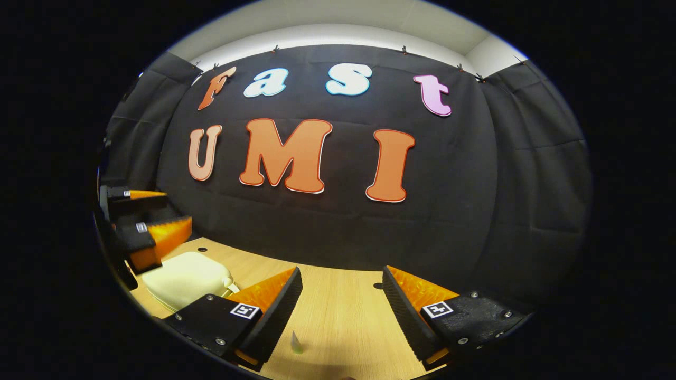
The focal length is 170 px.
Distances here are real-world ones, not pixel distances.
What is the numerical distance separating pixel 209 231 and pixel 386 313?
0.914 m

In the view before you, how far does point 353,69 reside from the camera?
0.581m

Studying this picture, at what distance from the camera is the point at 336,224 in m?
0.660

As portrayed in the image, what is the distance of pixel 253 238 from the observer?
0.687 m

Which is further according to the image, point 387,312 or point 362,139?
point 362,139

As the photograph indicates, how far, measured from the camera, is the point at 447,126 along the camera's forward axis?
0.587 meters

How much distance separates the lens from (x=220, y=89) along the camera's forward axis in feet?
1.920

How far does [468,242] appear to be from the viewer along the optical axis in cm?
59.7

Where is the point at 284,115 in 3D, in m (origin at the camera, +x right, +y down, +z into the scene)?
(-0.232, -0.374, 0.604)

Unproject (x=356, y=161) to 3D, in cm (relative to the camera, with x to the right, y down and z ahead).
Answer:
(5.8, -14.3, 61.6)

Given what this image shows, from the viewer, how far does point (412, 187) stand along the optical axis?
0.628 meters

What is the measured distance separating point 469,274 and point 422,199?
0.529 m

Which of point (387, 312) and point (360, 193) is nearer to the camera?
point (387, 312)

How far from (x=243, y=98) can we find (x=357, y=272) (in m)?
1.100

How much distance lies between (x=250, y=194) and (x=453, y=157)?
2.939 ft

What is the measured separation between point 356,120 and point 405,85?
32.9cm

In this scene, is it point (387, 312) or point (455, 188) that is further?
point (455, 188)

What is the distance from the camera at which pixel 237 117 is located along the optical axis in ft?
1.996

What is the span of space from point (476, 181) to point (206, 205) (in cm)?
129.3

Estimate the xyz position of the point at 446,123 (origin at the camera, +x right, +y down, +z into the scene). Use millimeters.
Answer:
(474, -363, 586)

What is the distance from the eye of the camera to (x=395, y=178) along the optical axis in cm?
62.2
